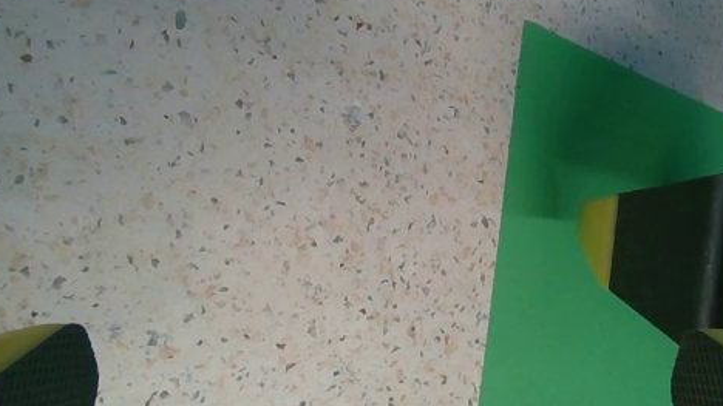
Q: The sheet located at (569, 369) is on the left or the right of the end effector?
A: Right.
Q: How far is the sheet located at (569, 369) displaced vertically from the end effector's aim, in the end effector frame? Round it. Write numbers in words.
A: Down fourteen centimetres.
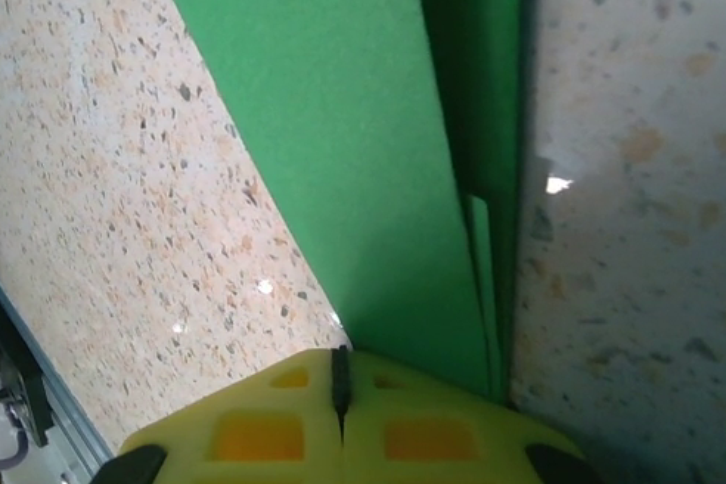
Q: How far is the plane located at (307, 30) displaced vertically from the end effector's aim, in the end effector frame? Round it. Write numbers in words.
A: Up six centimetres.
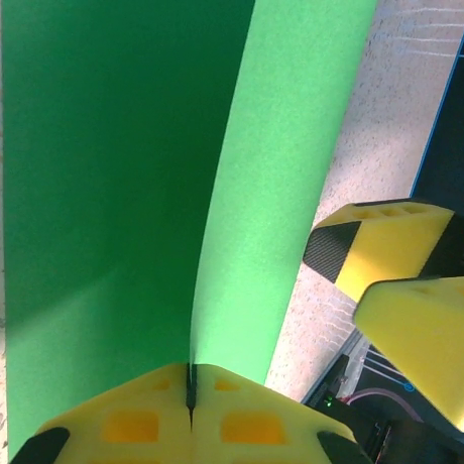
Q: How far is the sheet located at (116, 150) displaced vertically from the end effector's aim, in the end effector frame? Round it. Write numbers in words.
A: Up five centimetres.
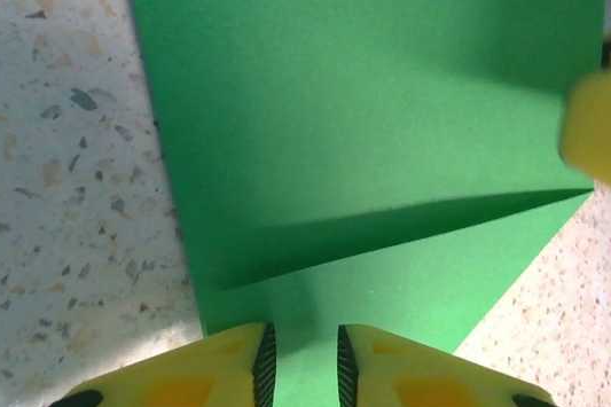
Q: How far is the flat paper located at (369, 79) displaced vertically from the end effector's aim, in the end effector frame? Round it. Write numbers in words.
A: Up four centimetres.
